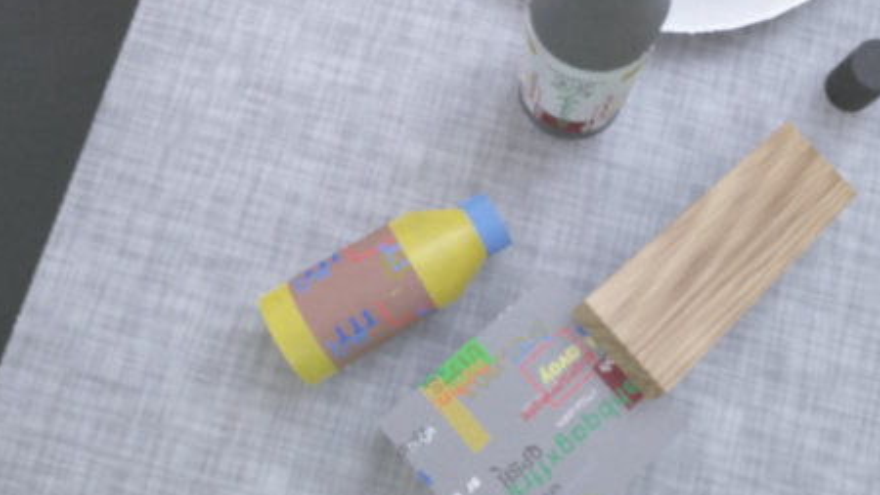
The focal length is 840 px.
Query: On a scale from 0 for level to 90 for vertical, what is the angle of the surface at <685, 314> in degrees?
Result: 19
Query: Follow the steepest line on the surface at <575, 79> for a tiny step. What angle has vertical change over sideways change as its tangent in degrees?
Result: 90
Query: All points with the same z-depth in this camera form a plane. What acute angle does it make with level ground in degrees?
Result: 10
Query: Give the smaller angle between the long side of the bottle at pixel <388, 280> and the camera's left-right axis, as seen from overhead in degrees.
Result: 30
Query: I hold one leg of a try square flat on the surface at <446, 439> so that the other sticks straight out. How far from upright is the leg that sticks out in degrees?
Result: 0
